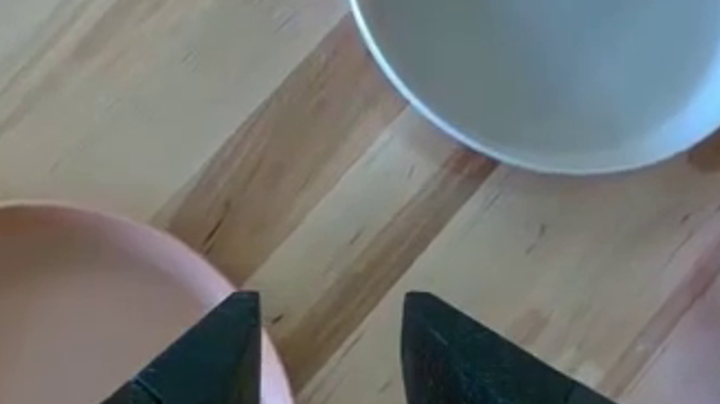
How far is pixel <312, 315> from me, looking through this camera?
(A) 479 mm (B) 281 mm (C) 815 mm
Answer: B
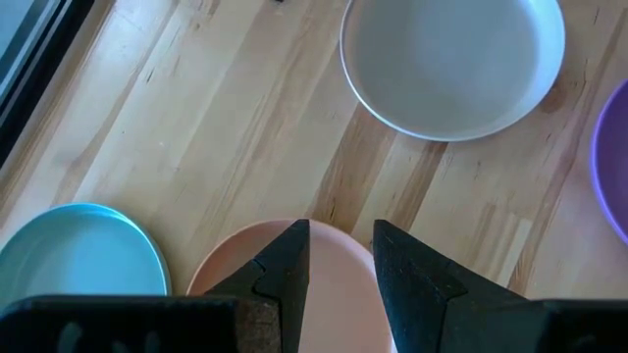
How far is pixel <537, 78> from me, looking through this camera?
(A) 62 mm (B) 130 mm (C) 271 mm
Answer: C
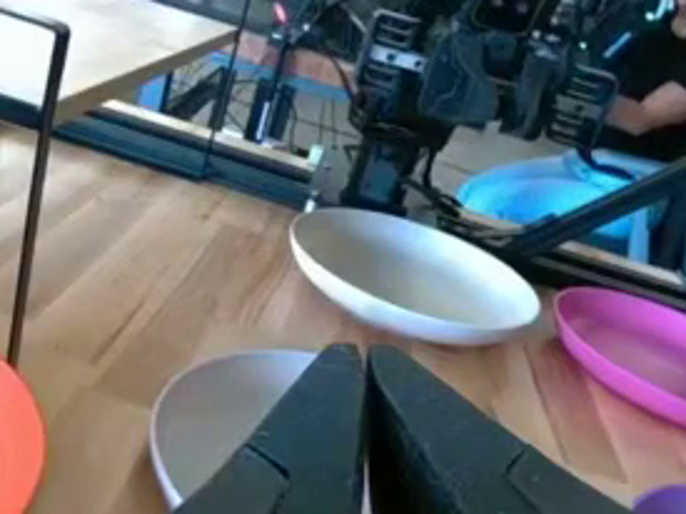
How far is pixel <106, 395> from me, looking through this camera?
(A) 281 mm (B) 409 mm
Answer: B
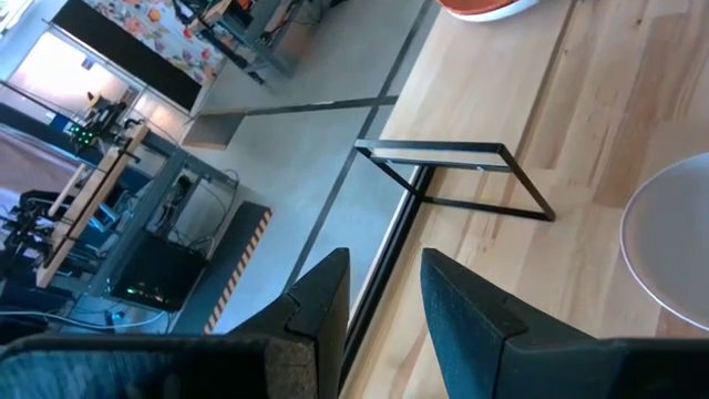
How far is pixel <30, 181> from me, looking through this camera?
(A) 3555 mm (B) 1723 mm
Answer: A
